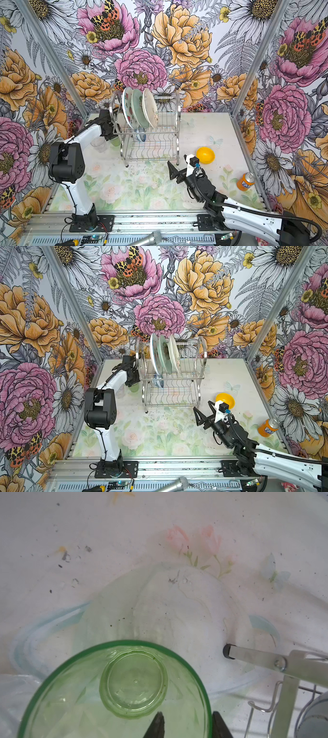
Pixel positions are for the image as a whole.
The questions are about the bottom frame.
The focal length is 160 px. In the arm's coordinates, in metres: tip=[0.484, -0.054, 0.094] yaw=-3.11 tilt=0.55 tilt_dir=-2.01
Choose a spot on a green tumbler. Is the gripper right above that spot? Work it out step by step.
Green tumbler: at (76, 716)
Where the gripper would land: (166, 684)
Offset right in the picture: about -0.083 m
Offset up in the picture: about -0.021 m
Picture right, in the arm's axes = (cos(yaw), sin(yaw)) = (cos(-3.11), sin(-3.11)) = (-1.000, -0.032)
Picture up, in the arm's axes = (-sin(yaw), cos(yaw)) = (0.032, -1.000)
Move = offset right * picture right + offset up * picture up = -0.083 * (-1.000, -0.032) + (-0.021) * (0.032, -1.000) = (0.082, 0.024) m
Goal = tip + move = (0.484, -0.054) + (0.082, 0.024) = (0.566, -0.030) m
Distance to move = sqrt(0.082^2 + 0.024^2) = 0.085 m
Lined up (within 0.02 m)? 0.085 >= 0.02, so no
